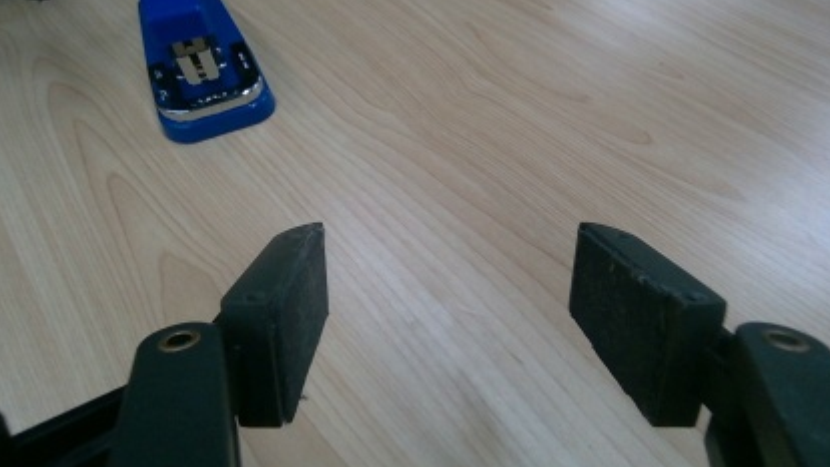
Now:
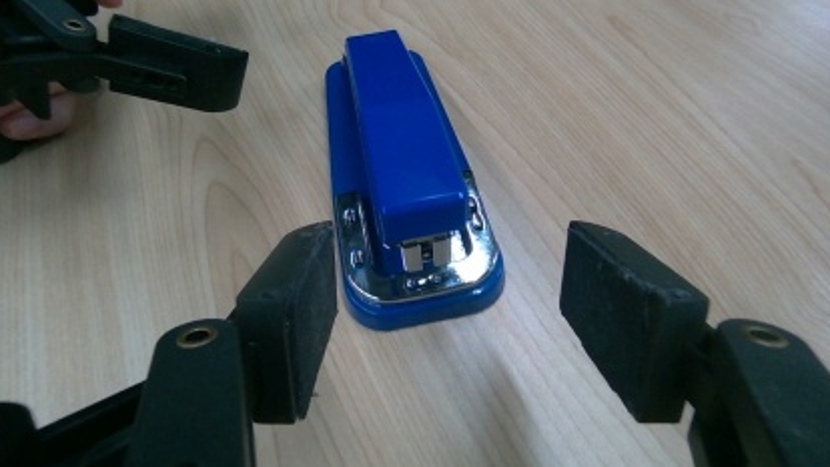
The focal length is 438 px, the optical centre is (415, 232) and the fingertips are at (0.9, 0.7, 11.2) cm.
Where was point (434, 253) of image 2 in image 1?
[202, 64]
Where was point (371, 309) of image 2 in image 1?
[178, 124]
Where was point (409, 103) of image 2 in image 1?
out of view
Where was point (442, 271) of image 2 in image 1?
[221, 90]
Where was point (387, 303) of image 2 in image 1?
[190, 119]
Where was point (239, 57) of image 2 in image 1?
out of view
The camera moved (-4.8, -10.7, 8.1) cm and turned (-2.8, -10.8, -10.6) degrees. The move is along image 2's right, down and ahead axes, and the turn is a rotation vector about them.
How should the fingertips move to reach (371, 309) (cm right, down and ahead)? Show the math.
In image 1: (178, 124)
Lens distortion: small
With the camera's turn undone = (178, 124) rotated by (2.8, 10.8, 10.6) degrees = (297, 78)
Disparity in y = 78 - 309 = -231 px
Pixels from centre = 78 - 232 = -154 px
Depth = (focal length · move down - pixels from centre · move ahead) / disparity = (438 · (-10.7) - (-154) · 8.1) / (-231) = (-4686.6 - (-1247.4)) / (-231) = -3439.2 / (-231) = 14.9 cm
Right of the camera = (x - centre x) · depth / focal length = (371 - 415) · 14.9 / 438 = -1.5 cm
Down from the camera = (y - centre y) · depth / focal length = (309 - 232) · 14.9 / 438 = 2.6 cm
Offset = (right, down, depth) - fingertips = (-1.5, 2.6, 14.9) - (0.9, 0.7, 11.2) = (-2.4, 1.9, 3.7) cm
Between the fingers? no
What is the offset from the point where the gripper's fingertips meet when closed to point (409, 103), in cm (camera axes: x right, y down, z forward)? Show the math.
In image 1: out of view, so can't triangulate
Depth by eye ≈ 12.9 cm
Right of the camera = (x - centre x) · depth / focal length = (409 - 415) · 12.9 / 438 = -0.2 cm
Down from the camera = (y - centre y) · depth / focal length = (103 - 232) · 12.9 / 438 = -3.8 cm
Offset = (right, down, depth) - fingertips = (-0.2, -3.8, 12.9) - (0.9, 0.7, 11.2) = (-1.1, -4.5, 1.7) cm
Between the fingers? no
